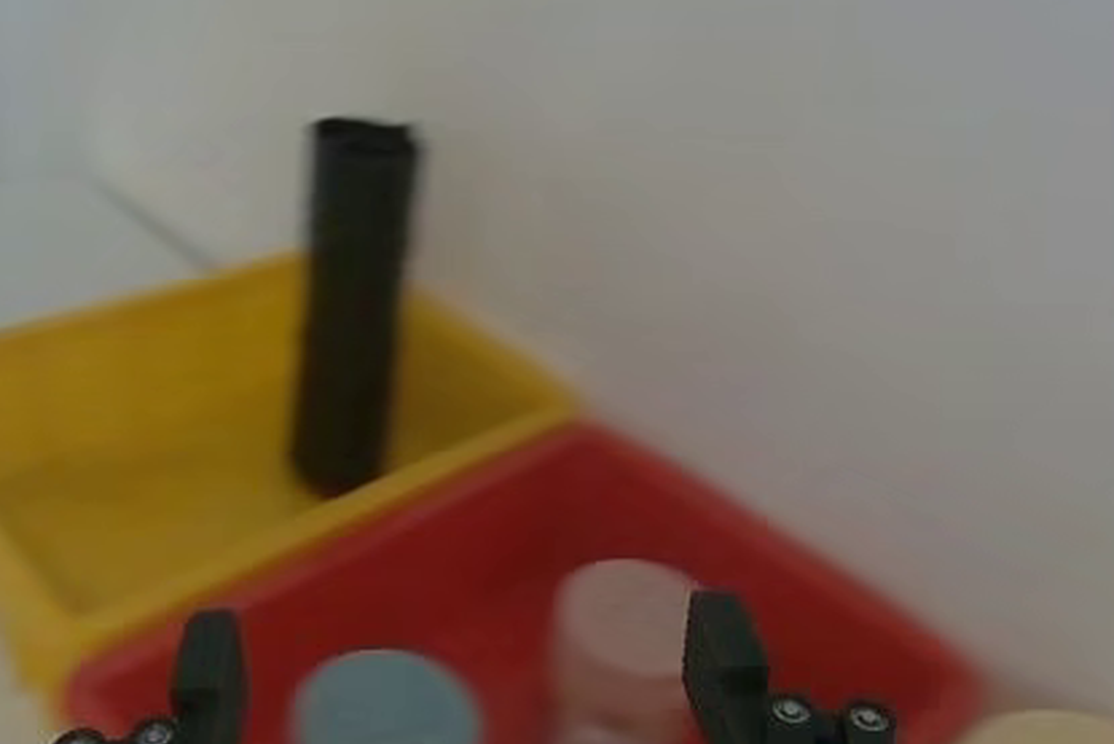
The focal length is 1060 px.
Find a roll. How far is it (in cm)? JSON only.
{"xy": [355, 302], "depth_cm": 42.3}
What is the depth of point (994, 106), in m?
0.298
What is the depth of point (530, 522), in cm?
43.0
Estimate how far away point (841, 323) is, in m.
0.356
